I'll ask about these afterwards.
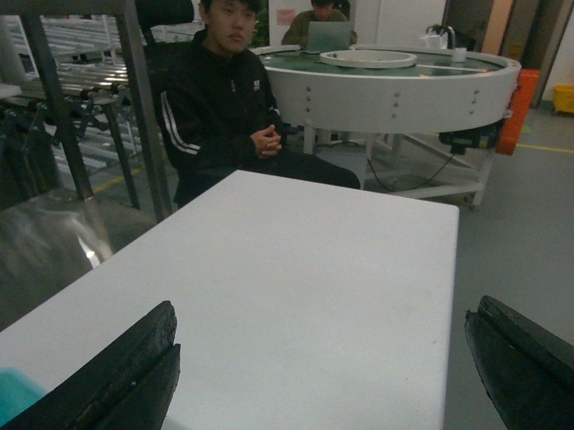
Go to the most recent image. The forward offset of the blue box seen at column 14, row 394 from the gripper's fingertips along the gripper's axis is 3.6 inches.
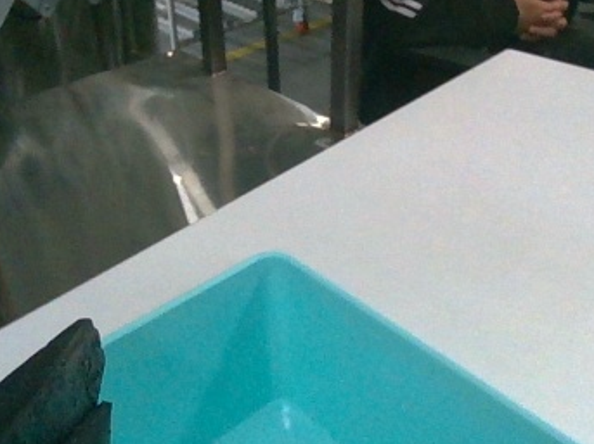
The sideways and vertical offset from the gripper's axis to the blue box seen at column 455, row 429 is 1.8 inches to the right and 7.1 inches down.
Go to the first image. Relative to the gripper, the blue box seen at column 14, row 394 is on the left.
